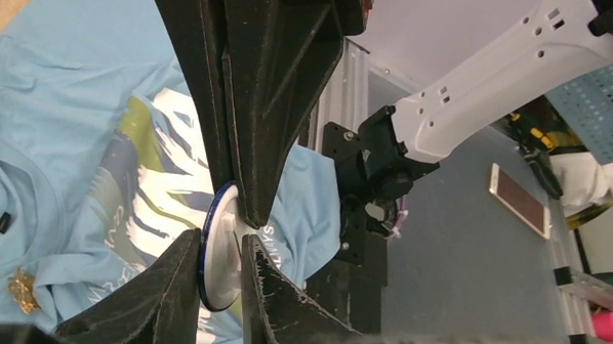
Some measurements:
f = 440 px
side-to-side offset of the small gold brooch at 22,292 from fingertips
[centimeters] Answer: 16.6 centimeters to the left.
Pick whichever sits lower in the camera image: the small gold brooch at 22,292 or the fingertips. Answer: The small gold brooch at 22,292.
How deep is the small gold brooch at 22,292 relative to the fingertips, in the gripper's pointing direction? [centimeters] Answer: 7.6 centimeters.
